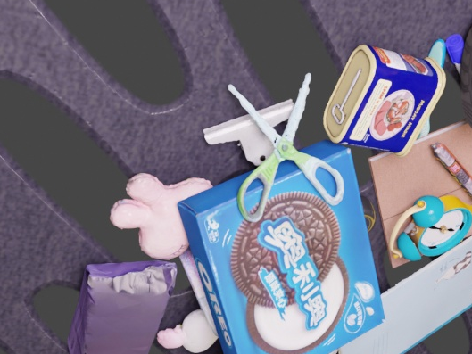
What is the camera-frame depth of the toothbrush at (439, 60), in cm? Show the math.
Opposite edges: (441, 38), (418, 138)
Actual span across the view ~ 11.8 cm
Apparent span = sqrt((441 - 418)**2 + (138 - 38)**2) = 103 px
Focal length ~ 820 px
Depth = focal length * actual span / apparent span = 820 * 11.8 / 103 = 93.9 cm
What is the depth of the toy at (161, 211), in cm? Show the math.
Opposite edges: (191, 177), (159, 260)
Actual span across the view ~ 9.5 cm
Apparent span = sqrt((191 - 159)**2 + (260 - 177)**2) = 89 px
Depth = focal length * actual span / apparent span = 820 * 9.5 / 89 = 87.5 cm
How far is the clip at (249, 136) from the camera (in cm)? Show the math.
Opposite edges: (203, 136), (294, 104)
Actual span across the view ~ 10.4 cm
Apparent span = sqrt((294 - 203)**2 + (136 - 104)**2) = 96 px
Depth = focal length * actual span / apparent span = 820 * 10.4 / 96 = 88.8 cm
